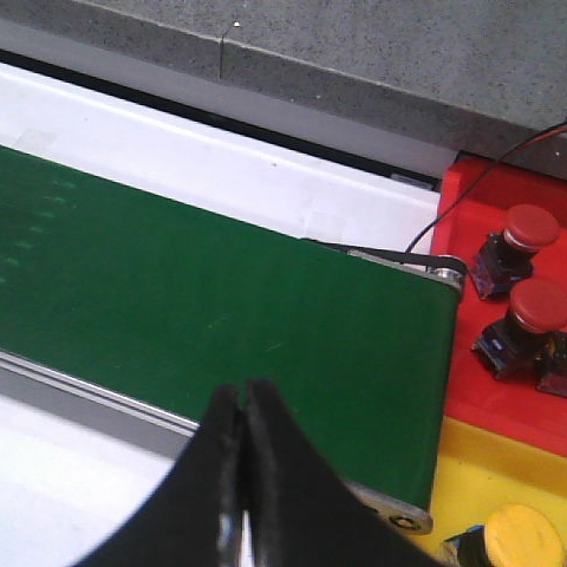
Q1. Q: in the end effector's frame, how should the end effector translate to align with the yellow button at x=521, y=538? A rough figure will do.
A1. 13 centimeters to the right, 15 centimeters down

Q2. Along the gripper's forward direction, how far do the fingertips have left to the yellow tray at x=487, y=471? A rough figure will do.
A2. 21 centimeters

Q3. Horizontal alignment with the yellow tray requires moving which way, left or right?
A3. right

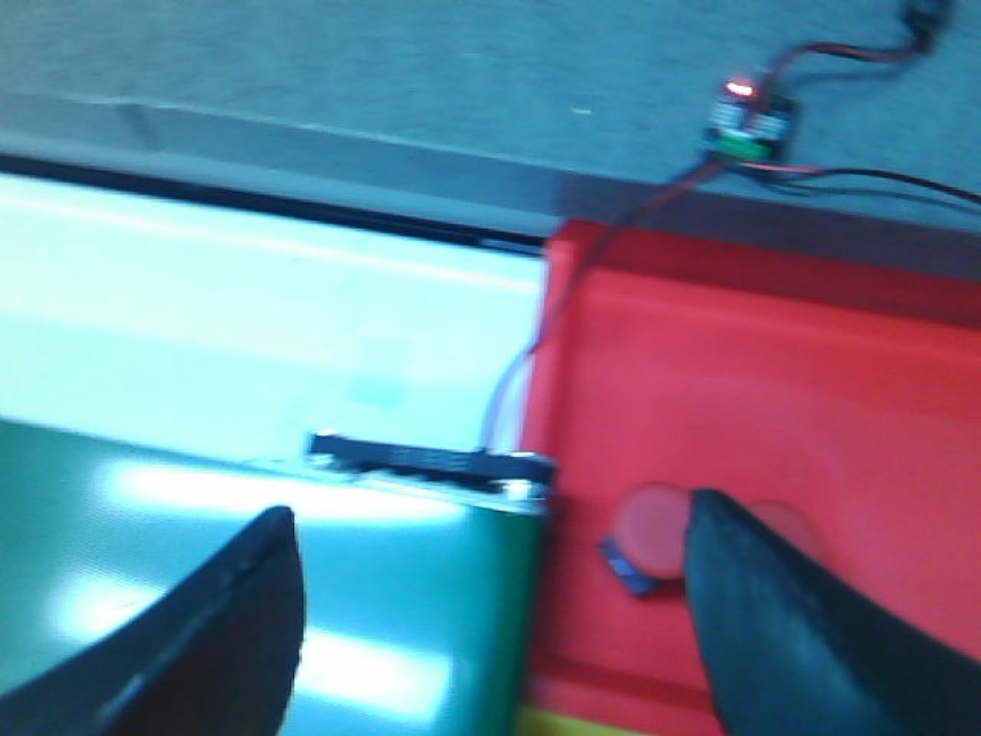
Q4. Along the gripper's forward direction, how far do the fingertips have left to the red tray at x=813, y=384? A rough figure will do.
A4. 27 centimeters

Q5. Horizontal alignment with the red tray requires moving which way, left or right?
A5. right

